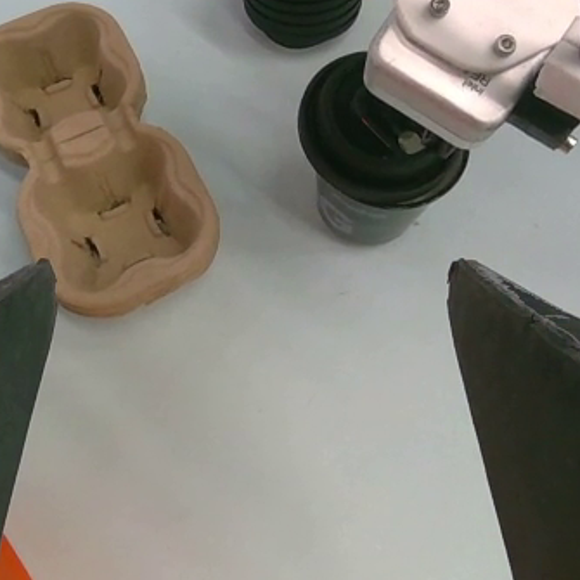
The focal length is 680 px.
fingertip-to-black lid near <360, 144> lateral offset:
right by 0.056 m
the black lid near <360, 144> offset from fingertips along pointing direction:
0.162 m
